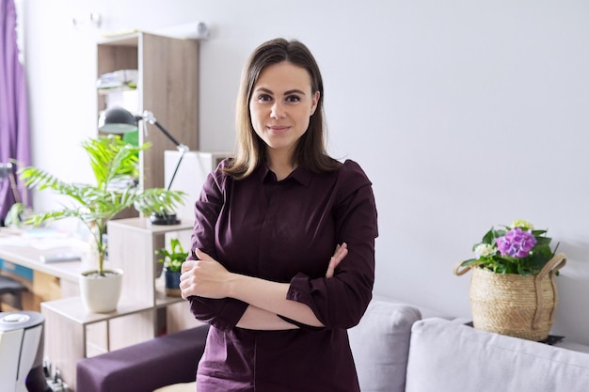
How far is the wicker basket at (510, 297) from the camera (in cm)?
167.7
